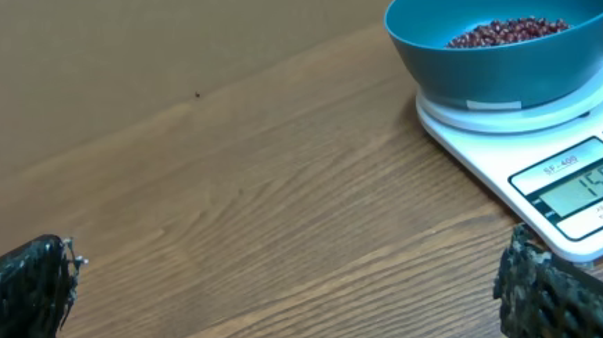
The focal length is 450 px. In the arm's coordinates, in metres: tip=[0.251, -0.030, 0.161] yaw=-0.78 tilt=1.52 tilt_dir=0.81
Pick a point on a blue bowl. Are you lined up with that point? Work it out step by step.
Blue bowl: pixel (510, 24)
Going straight down, the gripper lands: below the picture
Gap right in the picture ≈ 0.164 m
Gap up in the picture ≈ 0.302 m
Picture right, in the arm's axes = (cos(yaw), sin(yaw)) = (cos(-0.78), sin(-0.78)) = (0.711, -0.703)
Picture up, in the arm's axes = (-sin(yaw), cos(yaw)) = (0.703, 0.711)
Move = gap right × picture right + gap up × picture up = 0.164 × (0.711, -0.703) + 0.302 × (0.703, 0.711) = (0.329, 0.099) m
Target = tip + move = (0.251, -0.030) + (0.329, 0.099) = (0.580, 0.069) m
Length of the move = √(0.329² + 0.099²) = 0.344 m
Lined up (within 0.02 m)? 0.344 ≥ 0.02, so no
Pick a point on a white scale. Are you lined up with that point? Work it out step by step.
White scale: pixel (600, 164)
Going straight down, the gripper lands: below the picture
Gap right in the picture ≈ 0.153 m
Gap up in the picture ≈ 0.155 m
Picture right, in the arm's axes = (cos(yaw), sin(yaw)) = (cos(-0.78), sin(-0.78)) = (0.711, -0.703)
Picture up, in the arm's axes = (-sin(yaw), cos(yaw)) = (0.703, 0.711)
Move = gap right × picture right + gap up × picture up = 0.153 × (0.711, -0.703) + 0.155 × (0.703, 0.711) = (0.218, 0.003) m
Target = tip + move = (0.251, -0.030) + (0.218, 0.003) = (0.469, -0.027) m
Length of the move = √(0.218² + 0.003²) = 0.218 m
Lined up (within 0.02 m)? 0.218 ≥ 0.02, so no
